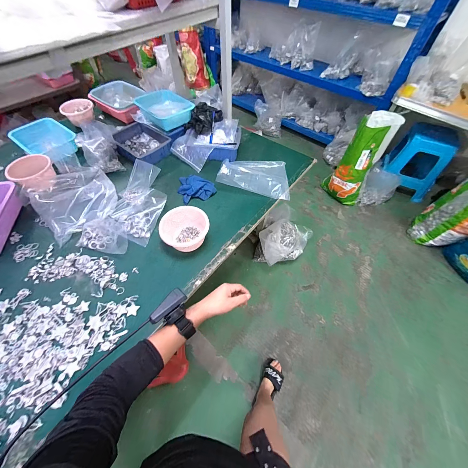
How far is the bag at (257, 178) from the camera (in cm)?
86.6
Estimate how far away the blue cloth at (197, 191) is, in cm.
85.0
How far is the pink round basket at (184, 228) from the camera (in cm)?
69.6
